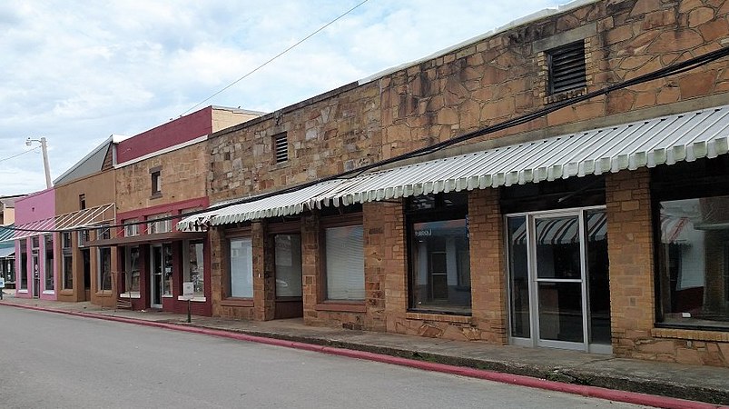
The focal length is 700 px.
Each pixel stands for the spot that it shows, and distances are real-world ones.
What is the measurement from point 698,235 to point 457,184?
3403mm

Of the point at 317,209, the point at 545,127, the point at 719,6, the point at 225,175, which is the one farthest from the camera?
the point at 225,175

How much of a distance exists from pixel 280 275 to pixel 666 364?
1128 cm

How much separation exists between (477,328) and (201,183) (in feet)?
38.1

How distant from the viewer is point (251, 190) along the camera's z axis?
18.8 meters

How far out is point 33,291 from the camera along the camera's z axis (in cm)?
3562

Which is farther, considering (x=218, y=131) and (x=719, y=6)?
(x=218, y=131)

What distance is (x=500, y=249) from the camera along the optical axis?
1188 centimetres

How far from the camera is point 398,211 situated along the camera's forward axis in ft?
45.7

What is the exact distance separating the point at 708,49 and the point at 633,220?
2.47 m

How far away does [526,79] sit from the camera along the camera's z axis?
454 inches

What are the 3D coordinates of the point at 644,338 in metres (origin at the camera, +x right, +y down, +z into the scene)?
(3.90, 1.87, 9.73)

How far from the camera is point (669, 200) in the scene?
965 cm

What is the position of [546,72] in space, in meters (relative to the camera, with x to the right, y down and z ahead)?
(2.95, -2.13, 11.27)

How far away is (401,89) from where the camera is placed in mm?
14016

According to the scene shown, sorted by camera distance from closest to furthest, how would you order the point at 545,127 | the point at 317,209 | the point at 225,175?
the point at 545,127 < the point at 317,209 < the point at 225,175

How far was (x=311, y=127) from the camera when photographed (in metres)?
16.7

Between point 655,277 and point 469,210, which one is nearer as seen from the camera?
point 655,277

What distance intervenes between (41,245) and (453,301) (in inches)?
1072

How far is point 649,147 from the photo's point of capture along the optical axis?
8344 millimetres

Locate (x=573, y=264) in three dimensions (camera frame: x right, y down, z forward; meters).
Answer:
(3.29, 0.95, 10.98)

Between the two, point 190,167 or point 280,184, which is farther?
point 190,167

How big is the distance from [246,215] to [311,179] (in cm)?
184
